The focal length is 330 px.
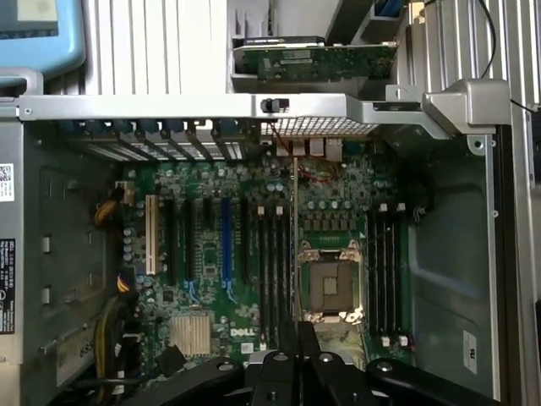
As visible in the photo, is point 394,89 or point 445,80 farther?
point 445,80

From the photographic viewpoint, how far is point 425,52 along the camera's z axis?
0.411 m

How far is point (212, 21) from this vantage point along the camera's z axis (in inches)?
15.87

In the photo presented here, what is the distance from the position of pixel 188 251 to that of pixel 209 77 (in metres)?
0.209

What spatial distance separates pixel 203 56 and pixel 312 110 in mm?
234

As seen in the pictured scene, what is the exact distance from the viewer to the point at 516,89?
41.1cm

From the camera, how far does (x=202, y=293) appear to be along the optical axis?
1.227ft

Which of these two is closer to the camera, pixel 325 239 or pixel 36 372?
pixel 36 372

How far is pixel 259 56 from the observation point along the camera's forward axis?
33.0 centimetres

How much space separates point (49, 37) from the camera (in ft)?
1.164

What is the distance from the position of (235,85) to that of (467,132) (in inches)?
9.64

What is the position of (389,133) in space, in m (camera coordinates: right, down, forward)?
(0.114, -0.070, 0.317)

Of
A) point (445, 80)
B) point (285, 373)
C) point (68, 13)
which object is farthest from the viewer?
point (445, 80)

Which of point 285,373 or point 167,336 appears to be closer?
point 285,373

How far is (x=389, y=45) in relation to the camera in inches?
12.23

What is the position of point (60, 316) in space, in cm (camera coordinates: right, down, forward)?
(-16.9, 8.8, 26.5)

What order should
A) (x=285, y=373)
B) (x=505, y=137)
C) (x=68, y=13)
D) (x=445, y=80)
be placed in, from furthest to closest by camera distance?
(x=445, y=80) → (x=68, y=13) → (x=505, y=137) → (x=285, y=373)

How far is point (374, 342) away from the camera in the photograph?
37.8cm

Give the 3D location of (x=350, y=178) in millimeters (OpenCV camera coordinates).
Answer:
(93, -32, 383)

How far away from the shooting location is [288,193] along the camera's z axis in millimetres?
380

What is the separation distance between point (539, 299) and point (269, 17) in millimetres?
472

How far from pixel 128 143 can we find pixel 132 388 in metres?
0.258

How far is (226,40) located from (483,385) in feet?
1.392
